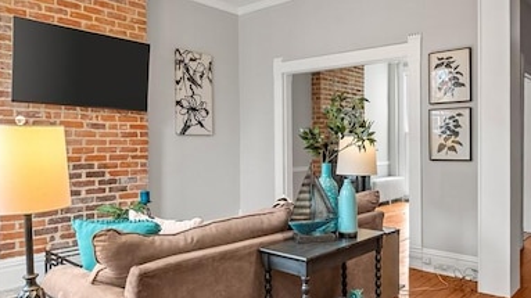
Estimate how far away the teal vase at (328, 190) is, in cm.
242.2
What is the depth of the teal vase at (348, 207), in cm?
223.2
